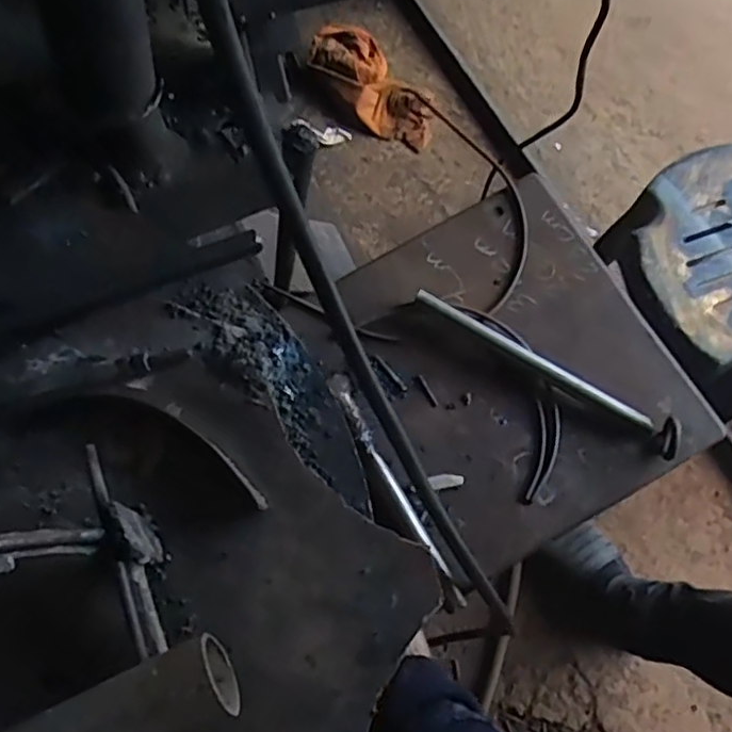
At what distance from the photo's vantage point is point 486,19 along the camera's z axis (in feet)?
4.863

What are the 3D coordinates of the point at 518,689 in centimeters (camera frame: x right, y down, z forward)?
(23.3, 49.5, 106.2)

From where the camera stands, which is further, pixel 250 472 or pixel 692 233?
pixel 692 233

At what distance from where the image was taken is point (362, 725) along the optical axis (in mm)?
288

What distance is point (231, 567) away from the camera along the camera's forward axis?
0.311 meters

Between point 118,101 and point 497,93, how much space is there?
3.911 ft

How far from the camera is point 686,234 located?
82.2cm

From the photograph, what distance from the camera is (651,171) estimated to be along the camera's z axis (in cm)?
137.8

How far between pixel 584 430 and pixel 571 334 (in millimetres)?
100

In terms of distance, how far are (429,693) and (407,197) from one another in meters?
1.041

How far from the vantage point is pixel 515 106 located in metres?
1.402

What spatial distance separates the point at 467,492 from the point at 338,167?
2.931 ft

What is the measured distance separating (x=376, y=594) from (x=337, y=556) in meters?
0.024

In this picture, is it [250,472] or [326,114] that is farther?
[326,114]

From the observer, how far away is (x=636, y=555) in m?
1.118

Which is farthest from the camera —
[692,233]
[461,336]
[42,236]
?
[692,233]

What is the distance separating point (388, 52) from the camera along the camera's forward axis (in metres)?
1.403

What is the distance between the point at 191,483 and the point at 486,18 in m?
1.445

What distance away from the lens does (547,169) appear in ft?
4.448

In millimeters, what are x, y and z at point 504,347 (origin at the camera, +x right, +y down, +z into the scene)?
(130, -17, 655)

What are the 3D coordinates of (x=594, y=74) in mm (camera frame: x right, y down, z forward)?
(476, -610, 1452)

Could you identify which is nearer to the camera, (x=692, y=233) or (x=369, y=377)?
(x=369, y=377)

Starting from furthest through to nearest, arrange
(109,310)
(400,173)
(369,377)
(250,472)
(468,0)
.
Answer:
(468,0) → (400,173) → (369,377) → (109,310) → (250,472)
